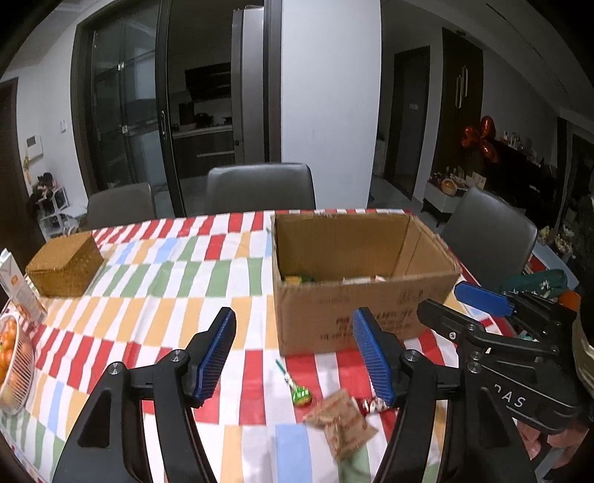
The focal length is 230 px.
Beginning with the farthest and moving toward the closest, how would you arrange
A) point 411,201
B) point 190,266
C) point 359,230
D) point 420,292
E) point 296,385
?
point 411,201 > point 190,266 > point 359,230 > point 296,385 > point 420,292

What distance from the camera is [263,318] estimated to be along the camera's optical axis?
36.3cm

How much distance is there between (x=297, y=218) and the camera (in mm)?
331

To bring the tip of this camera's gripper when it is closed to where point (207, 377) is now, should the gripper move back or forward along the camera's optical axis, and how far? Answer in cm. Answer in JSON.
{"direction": "back", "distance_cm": 5.2}

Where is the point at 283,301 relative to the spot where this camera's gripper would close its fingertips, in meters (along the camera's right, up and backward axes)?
(-0.010, -0.013, -0.093)

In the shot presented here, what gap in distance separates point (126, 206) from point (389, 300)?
0.848 meters

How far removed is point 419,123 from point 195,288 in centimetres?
310.8

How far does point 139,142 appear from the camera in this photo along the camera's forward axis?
1205 millimetres

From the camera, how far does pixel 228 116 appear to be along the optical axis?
115.36 inches

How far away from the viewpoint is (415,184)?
8.394 feet

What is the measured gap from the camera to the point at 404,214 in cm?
34.3

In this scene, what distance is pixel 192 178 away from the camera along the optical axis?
3177 mm

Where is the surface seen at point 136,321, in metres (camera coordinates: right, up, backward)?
(-0.292, -0.127, -0.334)

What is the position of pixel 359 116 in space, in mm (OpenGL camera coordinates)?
(396, 827, -1167)

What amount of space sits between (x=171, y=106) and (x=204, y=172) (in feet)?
4.326

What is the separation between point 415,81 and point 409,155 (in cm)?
108.8

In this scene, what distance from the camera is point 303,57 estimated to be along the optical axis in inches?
36.74

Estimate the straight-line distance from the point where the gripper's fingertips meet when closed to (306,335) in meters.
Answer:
0.153

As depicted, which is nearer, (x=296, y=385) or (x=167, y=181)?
(x=296, y=385)

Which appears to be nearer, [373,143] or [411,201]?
[373,143]

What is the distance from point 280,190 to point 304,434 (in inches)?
27.43

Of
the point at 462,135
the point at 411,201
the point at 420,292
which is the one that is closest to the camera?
the point at 420,292

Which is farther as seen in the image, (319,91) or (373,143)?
(373,143)

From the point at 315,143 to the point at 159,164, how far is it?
1092 mm

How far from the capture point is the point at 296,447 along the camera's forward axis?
0.650 feet

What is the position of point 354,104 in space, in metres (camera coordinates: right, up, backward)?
(0.361, 0.883, -1.122)

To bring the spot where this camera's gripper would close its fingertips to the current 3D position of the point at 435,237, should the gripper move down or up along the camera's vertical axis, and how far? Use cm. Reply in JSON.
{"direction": "up", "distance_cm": 5.8}
